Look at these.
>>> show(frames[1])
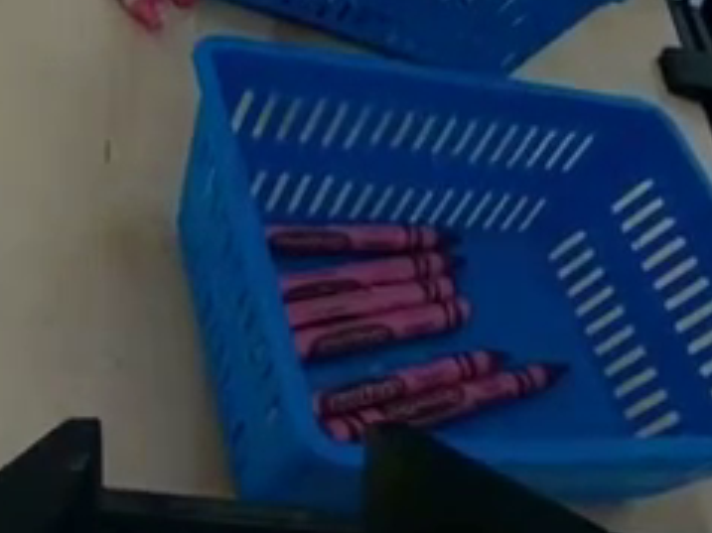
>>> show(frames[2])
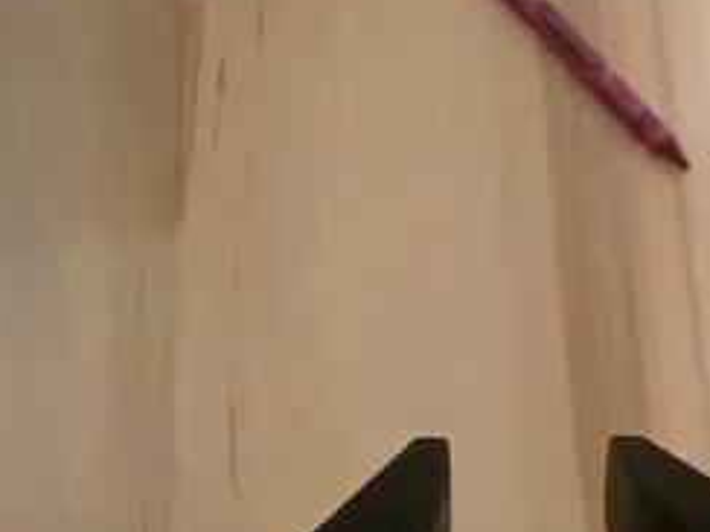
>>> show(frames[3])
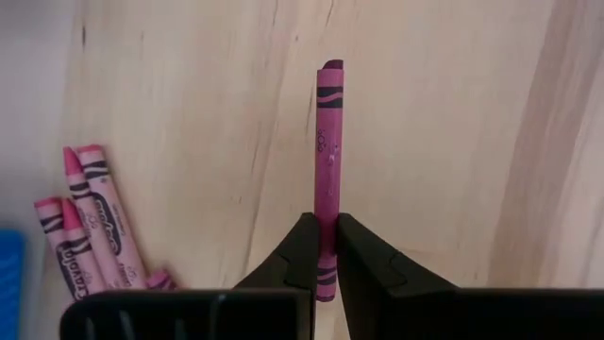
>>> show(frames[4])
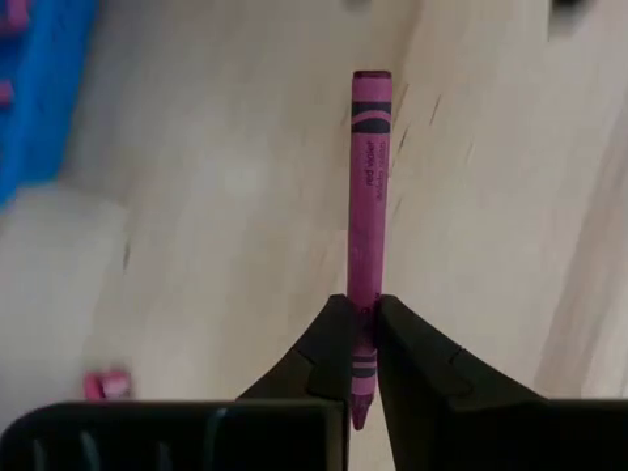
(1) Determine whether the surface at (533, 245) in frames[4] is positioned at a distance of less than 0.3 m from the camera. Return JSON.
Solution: {"estimate": true}
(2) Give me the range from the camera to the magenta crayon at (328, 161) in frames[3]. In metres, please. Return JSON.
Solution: {"estimate_m": 0.10}
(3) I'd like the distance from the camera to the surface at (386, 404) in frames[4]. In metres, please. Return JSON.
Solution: {"estimate_m": 0.09}
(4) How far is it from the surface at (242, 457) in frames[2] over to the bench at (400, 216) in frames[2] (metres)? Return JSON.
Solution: {"estimate_m": 0.08}
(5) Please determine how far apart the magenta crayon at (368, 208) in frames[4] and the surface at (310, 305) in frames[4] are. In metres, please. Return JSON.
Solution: {"estimate_m": 0.10}
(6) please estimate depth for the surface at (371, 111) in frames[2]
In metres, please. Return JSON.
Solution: {"estimate_m": 0.27}
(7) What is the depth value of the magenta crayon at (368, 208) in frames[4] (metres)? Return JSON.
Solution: {"estimate_m": 0.09}
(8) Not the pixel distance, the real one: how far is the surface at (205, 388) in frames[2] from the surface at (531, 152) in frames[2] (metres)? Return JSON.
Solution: {"estimate_m": 0.13}
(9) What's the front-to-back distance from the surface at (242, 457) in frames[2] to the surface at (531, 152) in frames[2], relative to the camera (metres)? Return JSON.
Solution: {"estimate_m": 0.06}
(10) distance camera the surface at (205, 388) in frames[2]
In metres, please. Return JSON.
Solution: {"estimate_m": 0.23}
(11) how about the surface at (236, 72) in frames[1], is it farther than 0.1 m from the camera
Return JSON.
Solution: {"estimate": true}
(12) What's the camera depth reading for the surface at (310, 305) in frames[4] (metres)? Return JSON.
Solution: {"estimate_m": 0.19}
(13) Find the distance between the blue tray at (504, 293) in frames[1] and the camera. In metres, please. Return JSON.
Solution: {"estimate_m": 0.32}
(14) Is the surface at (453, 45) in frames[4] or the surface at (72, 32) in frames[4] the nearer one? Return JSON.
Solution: {"estimate": "surface at (72, 32) in frames[4]"}
